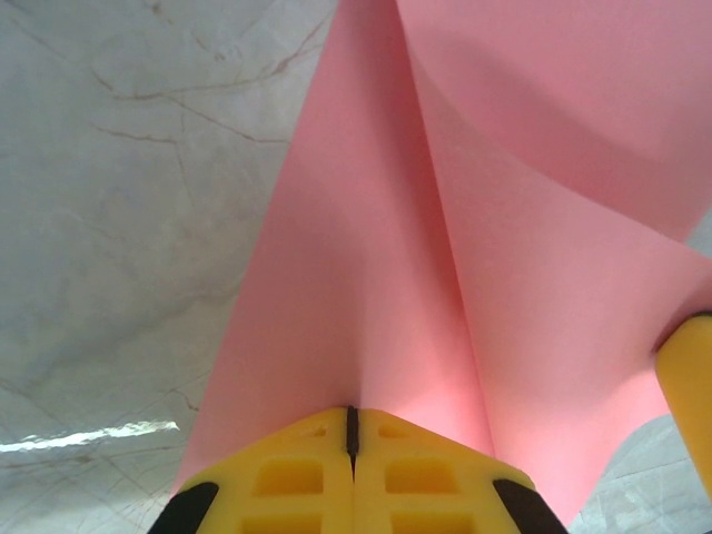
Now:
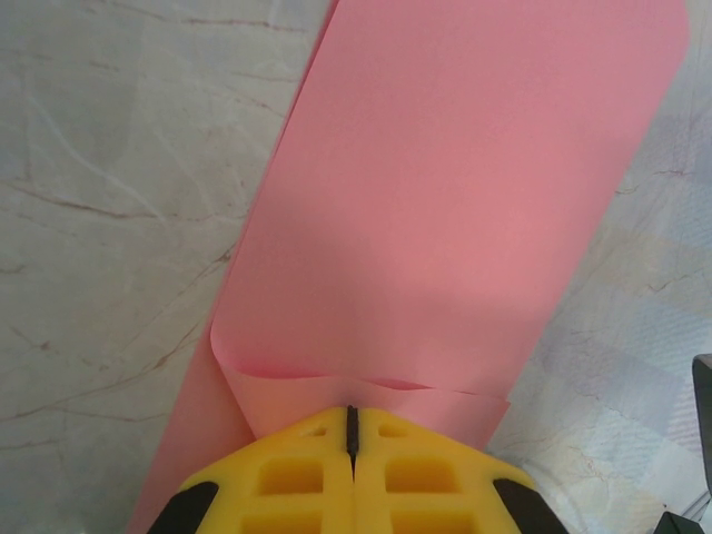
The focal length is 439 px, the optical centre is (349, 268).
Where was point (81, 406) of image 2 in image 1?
[198, 103]
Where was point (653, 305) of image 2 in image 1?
out of view
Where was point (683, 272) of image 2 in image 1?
out of view
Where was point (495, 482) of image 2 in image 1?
on the gripper
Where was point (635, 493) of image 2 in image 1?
out of view
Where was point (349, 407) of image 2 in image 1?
on the gripper
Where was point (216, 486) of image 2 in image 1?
on the gripper
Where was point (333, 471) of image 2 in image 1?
on the gripper
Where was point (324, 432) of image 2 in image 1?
on the gripper
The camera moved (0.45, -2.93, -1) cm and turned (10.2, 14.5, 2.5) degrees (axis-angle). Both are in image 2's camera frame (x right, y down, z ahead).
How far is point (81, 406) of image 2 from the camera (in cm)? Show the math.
Match in image 1: (198, 103)
Lens distortion: small
Without the rotation = (198, 103) rotated by (-10.2, -14.5, -2.5) degrees = (64, 182)
Shift in y = 182 - 406 = -224 px
Pixels from centre = 182 - 268 = -86 px
Depth = (focal length * move down - pixels from centre * move ahead) / shift = (439 * (-2.93) - (-86) * (-1)) / (-224) = (-1286.27 - 86) / (-224) = -1372.27 / (-224) = 6.1 cm
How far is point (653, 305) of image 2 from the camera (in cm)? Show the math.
Match in image 1: out of view, so can't triangulate
Estimated depth ~ 18.8 cm
